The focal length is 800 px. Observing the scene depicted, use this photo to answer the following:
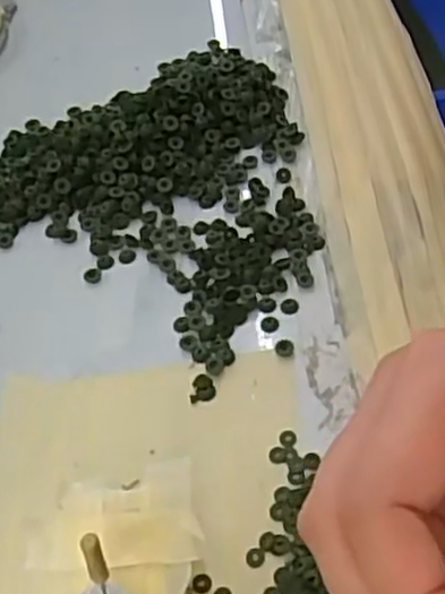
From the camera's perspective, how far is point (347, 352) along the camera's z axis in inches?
11.80

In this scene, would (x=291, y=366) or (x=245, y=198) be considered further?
(x=245, y=198)

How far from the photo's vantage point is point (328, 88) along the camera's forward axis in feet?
1.266

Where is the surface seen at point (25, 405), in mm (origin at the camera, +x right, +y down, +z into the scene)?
(-72, 39, 303)

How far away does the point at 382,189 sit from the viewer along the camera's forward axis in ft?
1.105

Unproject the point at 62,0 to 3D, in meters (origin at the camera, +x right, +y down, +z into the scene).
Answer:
(-0.097, -0.182, 0.488)

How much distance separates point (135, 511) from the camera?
0.237 meters

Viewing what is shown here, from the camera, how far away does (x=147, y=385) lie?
0.303 m

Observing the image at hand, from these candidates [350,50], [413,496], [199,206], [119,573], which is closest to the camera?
[413,496]

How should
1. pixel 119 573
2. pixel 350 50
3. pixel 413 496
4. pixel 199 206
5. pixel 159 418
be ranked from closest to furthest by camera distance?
1. pixel 413 496
2. pixel 119 573
3. pixel 159 418
4. pixel 199 206
5. pixel 350 50

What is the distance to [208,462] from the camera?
10.98 inches

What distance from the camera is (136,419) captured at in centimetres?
29.4

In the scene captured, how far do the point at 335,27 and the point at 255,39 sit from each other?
0.144ft

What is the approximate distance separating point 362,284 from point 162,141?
0.385ft

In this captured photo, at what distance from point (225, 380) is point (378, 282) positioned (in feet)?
0.238

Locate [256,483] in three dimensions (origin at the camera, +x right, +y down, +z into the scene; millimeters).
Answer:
(12, 63, 274)

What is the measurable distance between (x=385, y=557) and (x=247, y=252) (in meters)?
0.176

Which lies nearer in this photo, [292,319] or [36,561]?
[36,561]

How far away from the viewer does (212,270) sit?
0.327 m

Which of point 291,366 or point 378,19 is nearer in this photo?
point 291,366

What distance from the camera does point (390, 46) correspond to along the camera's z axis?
0.406m

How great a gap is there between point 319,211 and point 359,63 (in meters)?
0.101

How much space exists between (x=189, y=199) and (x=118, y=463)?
0.407 feet
